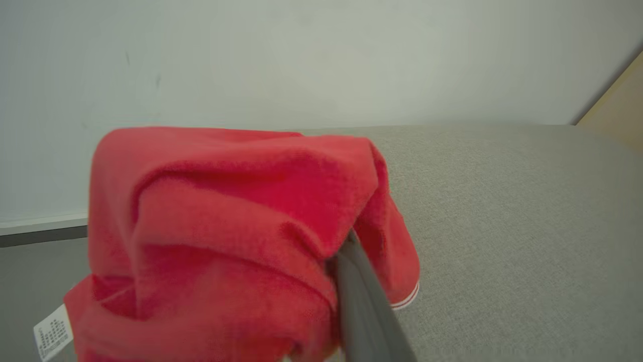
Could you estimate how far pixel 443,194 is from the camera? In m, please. About 0.209 m from the camera.
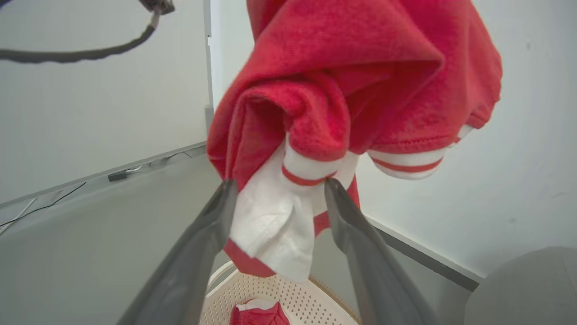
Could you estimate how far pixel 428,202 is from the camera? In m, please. About 0.580 m from the camera.
